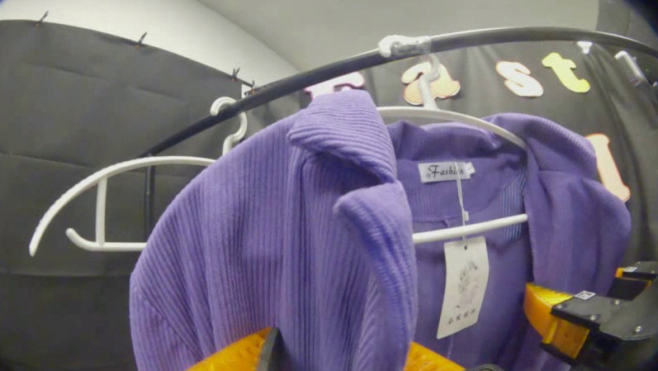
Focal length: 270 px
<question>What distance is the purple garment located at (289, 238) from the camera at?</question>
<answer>11.8 cm</answer>
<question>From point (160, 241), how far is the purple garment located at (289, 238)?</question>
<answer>7.4 cm</answer>
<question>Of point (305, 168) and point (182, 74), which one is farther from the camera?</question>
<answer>Point (182, 74)</answer>
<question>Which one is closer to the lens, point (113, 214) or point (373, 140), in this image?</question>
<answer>Point (373, 140)</answer>
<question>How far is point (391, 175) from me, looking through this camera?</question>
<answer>10.3 cm</answer>
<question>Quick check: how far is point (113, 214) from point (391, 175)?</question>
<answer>93.0 cm</answer>
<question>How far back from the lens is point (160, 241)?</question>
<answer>12.0 cm</answer>
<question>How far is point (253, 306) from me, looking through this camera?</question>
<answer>11.8 cm</answer>
